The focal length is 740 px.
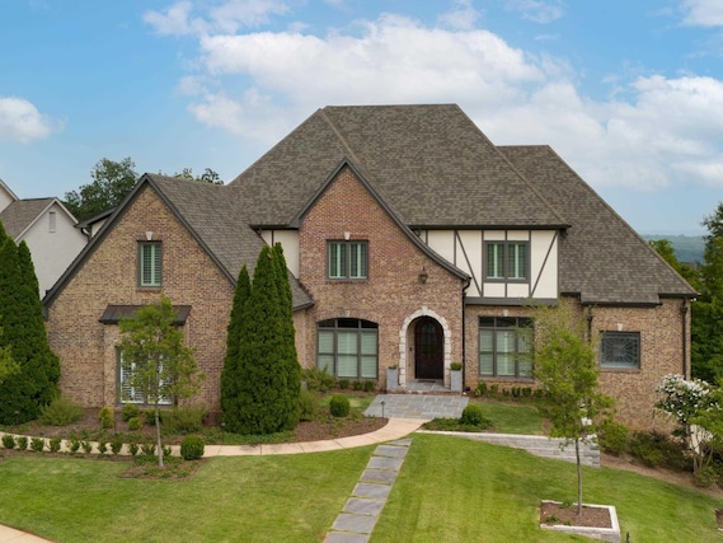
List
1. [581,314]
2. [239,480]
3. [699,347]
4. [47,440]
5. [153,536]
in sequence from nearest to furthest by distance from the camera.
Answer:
[153,536]
[239,480]
[47,440]
[581,314]
[699,347]

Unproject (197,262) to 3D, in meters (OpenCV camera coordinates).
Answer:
(-5.26, -0.29, 23.61)

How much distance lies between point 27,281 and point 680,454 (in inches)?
816

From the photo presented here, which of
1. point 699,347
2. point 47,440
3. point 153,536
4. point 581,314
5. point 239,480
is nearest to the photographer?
point 153,536

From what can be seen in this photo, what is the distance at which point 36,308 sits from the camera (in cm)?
2275

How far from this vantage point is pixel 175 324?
23164mm

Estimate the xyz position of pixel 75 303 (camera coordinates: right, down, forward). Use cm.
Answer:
(-943, 105, 2422)

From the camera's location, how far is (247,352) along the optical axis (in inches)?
820

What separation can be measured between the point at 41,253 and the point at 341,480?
23.9 meters

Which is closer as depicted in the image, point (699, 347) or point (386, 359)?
point (386, 359)

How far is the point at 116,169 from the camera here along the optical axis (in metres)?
70.5

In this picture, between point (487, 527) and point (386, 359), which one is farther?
point (386, 359)

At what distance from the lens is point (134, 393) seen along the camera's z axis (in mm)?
23728

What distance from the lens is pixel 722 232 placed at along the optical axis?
62.0 meters

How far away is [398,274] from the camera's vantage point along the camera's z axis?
27.3 metres

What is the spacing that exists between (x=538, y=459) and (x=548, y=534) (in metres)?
4.98

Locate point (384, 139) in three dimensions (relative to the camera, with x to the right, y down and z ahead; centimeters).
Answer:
(98, -569, 3175)

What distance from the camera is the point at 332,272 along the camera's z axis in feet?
92.2

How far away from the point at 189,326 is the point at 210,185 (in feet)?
25.0

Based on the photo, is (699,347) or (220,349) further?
(699,347)

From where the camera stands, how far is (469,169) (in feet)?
97.3

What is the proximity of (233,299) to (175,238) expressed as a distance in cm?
294

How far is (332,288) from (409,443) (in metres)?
9.09
